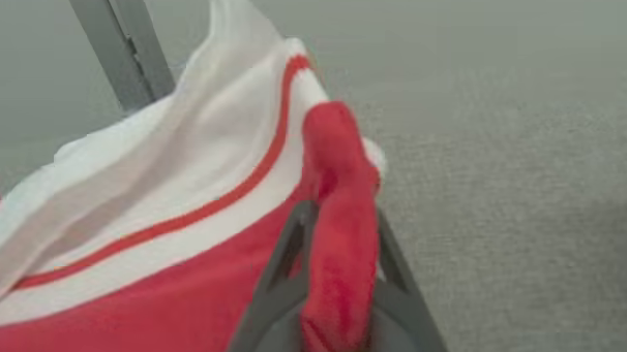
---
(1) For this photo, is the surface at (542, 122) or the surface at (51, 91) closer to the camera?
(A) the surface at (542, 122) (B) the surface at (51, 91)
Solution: A
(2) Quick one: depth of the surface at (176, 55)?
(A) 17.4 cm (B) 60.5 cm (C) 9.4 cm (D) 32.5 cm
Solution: B
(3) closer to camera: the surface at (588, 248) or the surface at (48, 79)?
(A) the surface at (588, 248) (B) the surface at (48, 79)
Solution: A
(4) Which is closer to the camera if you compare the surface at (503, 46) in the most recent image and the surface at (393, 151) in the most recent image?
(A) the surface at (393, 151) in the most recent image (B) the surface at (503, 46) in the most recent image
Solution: A
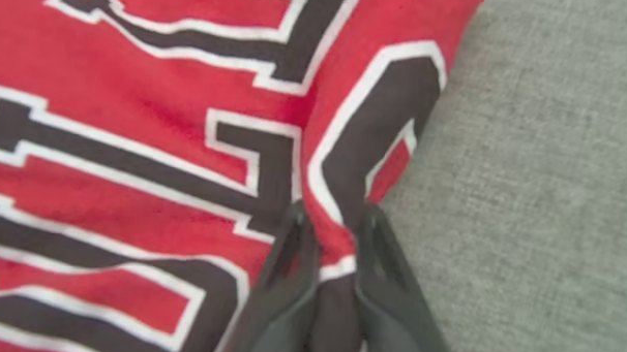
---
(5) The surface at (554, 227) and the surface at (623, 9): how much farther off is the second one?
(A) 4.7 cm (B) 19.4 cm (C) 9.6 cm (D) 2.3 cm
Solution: D
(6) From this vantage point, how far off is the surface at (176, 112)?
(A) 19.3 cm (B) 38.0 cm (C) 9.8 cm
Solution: C
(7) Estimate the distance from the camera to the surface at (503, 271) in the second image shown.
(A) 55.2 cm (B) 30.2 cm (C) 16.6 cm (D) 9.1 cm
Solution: D
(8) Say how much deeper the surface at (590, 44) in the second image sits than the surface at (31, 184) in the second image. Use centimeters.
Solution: 2.0 cm
